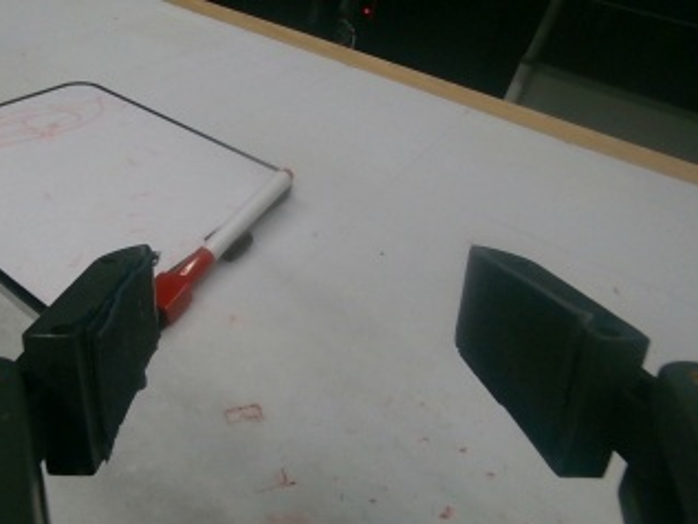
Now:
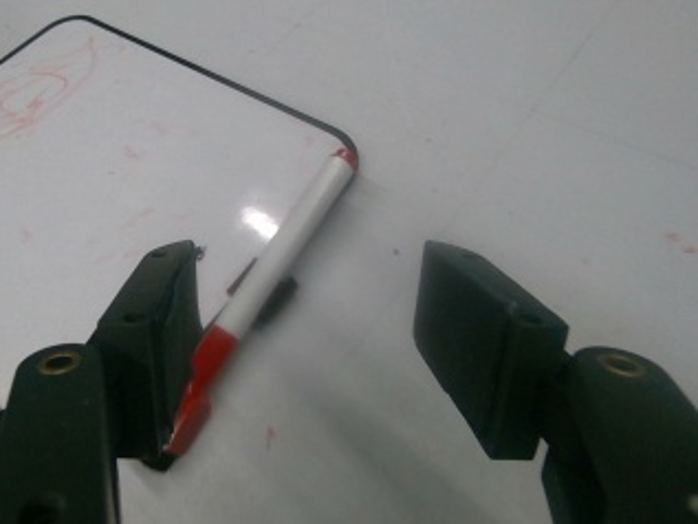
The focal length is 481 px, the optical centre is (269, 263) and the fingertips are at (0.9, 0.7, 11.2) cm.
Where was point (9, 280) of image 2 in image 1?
[34, 220]
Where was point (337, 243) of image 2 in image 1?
[278, 224]
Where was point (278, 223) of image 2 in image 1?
[240, 207]
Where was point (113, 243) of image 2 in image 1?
[119, 207]
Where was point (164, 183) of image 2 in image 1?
[157, 181]
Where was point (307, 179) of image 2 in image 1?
[259, 184]
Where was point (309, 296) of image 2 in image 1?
[258, 249]
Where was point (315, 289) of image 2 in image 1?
[262, 247]
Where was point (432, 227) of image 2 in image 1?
[337, 227]
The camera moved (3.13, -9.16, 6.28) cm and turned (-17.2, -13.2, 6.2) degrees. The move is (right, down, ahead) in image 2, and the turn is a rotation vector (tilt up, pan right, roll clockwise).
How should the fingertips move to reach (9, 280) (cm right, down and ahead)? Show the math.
Match in image 1: (34, 220)
Lens distortion: small
Corrected for the turn = (34, 220) rotated by (17.2, 13.2, -6.2) degrees = (139, 96)
Shift in y = 96 − 280 = -184 px
Pixels from centre = 96 − 263 = -167 px
Depth = (focal length × move down − pixels from centre × move ahead) / shift = (481 × (-9.16) − (-167) × 6.28) / (-184) = (-4405.96 − (-1048.76)) / (-184) = -3357.2 / (-184) = 18.2 cm
Right of the camera = (x − centre x) × depth / focal length = (9 − 269) × 18.2 / 481 = -9.8 cm
Down from the camera = (y − centre y) × depth / focal length = (280 − 263) × 18.2 / 481 = 0.6 cm
From the fingertips = (right, down, depth) − fingertips = (-9.8, 0.6, 18.2) − (0.9, 0.7, 11.2) = (-10.7, -0.1, 7.0) cm
If I closed now, would that point be between the fingertips? no
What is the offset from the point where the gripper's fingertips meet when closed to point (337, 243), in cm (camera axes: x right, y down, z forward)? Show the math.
Match in image 1: (278, 224)
Lens distortion: small
Corrected for the turn = (278, 224) rotated by (17.2, 13.2, -6.2) degrees = (384, 59)
Shift in y = 59 − 243 = -184 px
Pixels from centre = 59 − 263 = -204 px
Depth = (focal length × move down − pixels from centre × move ahead) / shift = (481 × (-9.16) − (-204) × 6.28) / (-184) = (-4405.96 − (-1281.12)) / (-184) = -3124.84 / (-184) = 17.0 cm
Right of the camera = (x − centre x) × depth / focal length = (337 − 269) × 17.0 / 481 = 2.4 cm
Down from the camera = (y − centre y) × depth / focal length = (243 − 263) × 17.0 / 481 = -0.7 cm
From the fingertips = (right, down, depth) − fingertips = (2.4, -0.7, 17.0) − (0.9, 0.7, 11.2) = (1.5, -1.4, 5.8) cm
If I closed now, would that point be between the fingertips? no
